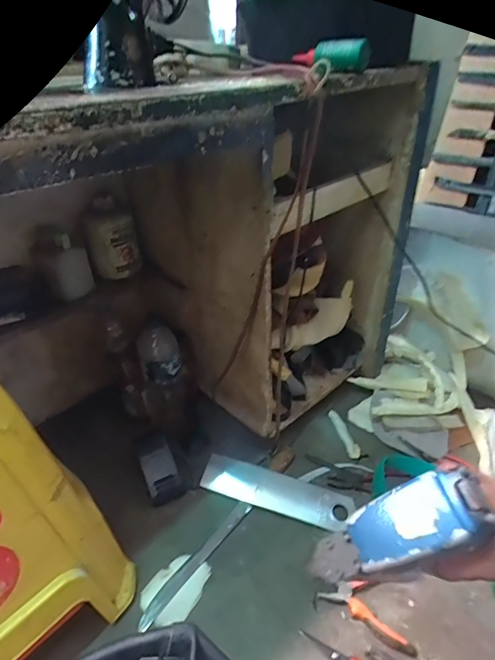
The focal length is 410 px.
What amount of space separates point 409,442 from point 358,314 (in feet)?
1.05

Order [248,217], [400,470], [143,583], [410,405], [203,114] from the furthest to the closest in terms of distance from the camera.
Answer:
1. [410,405]
2. [400,470]
3. [143,583]
4. [248,217]
5. [203,114]

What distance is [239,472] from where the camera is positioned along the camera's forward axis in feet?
2.75

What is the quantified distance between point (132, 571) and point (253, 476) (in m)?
0.27

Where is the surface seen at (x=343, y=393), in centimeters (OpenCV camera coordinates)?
(24.4, 16.0, 104.5)

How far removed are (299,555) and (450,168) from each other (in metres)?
1.23

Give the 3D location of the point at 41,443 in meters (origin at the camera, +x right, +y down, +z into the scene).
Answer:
(-0.252, 0.140, 0.504)

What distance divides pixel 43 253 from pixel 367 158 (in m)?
0.63

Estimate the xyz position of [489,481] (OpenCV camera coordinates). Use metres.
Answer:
(0.187, 0.118, 0.318)

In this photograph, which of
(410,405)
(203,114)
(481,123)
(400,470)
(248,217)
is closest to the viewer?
(203,114)

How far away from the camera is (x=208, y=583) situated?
0.70m

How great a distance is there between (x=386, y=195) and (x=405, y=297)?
1.209 feet

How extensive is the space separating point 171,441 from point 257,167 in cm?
60.1

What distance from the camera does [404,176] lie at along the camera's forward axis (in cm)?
76.3

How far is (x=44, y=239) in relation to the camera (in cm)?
79.0

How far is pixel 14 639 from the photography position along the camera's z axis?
1.756 ft

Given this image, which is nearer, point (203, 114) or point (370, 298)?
point (203, 114)

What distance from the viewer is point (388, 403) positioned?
961 millimetres

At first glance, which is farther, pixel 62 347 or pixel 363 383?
pixel 363 383

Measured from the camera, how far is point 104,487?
3.269 feet

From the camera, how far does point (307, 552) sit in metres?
0.75

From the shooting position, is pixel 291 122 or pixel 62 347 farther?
pixel 62 347

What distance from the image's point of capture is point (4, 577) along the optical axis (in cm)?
49.8
